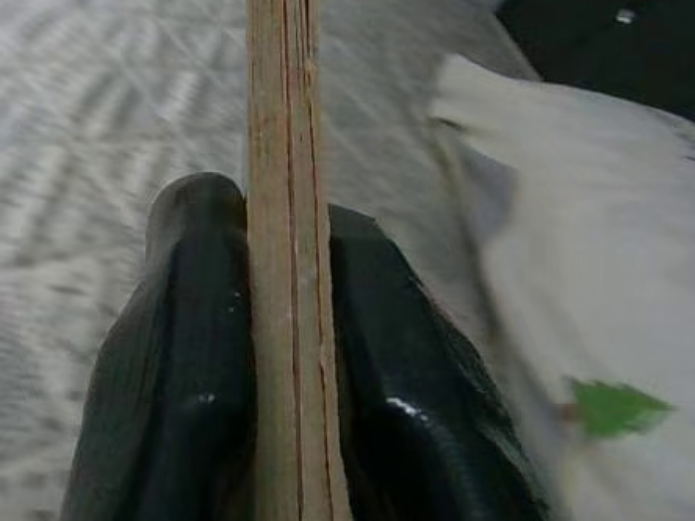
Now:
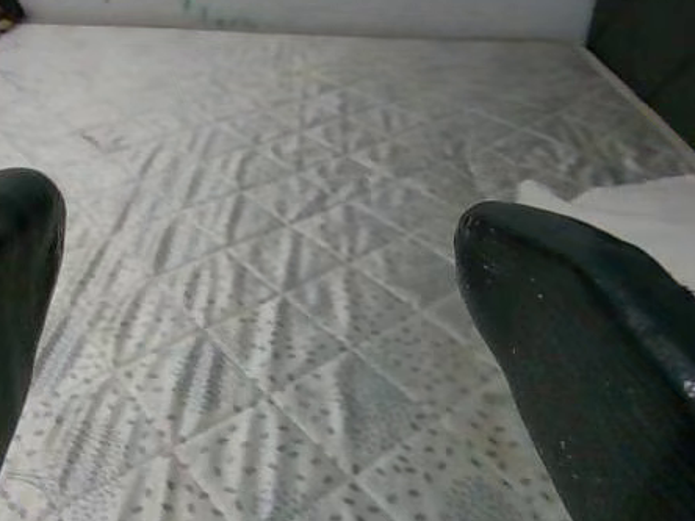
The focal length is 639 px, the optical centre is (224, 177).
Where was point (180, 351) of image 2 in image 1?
[92, 72]
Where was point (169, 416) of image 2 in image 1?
[71, 117]
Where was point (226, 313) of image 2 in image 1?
[144, 61]
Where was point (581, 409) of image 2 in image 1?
on the gripper
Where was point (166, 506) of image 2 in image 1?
[58, 185]
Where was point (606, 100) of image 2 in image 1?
[503, 56]
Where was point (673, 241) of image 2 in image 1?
[585, 114]
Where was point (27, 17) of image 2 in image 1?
out of view
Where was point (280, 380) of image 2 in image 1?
[193, 132]
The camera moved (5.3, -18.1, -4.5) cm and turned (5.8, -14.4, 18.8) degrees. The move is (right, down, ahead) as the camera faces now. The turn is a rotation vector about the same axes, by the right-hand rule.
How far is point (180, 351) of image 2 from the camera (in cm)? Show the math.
Same point in image 1: (92, 72)
Lens distortion: small
Without the rotation = (92, 72) rotated by (-5.8, 14.4, -18.8) degrees = (237, 159)
Disparity in y = 159 - 351 = -192 px
Pixels from centre = 159 - 177 = -18 px
Depth = (focal length * move down - pixels from centre * move ahead) / disparity = (639 * (-18.1) - (-18) * (-4.5)) / (-192) = (-11565.9 - 81) / (-192) = -11646.9 / (-192) = 60.7 cm
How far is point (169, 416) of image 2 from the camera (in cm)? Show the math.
Same point in image 1: (71, 117)
Lens distortion: small
Without the rotation = (71, 117) rotated by (-5.8, 14.4, -18.8) degrees = (232, 207)
Disparity in y = 207 - 416 = -209 px
Pixels from centre = 207 - 177 = 30 px
Depth = (focal length * move down - pixels from centre * move ahead) / disparity = (639 * (-18.1) - 30 * (-4.5)) / (-209) = (-11565.9 - (-135)) / (-209) = -11430.9 / (-209) = 54.7 cm
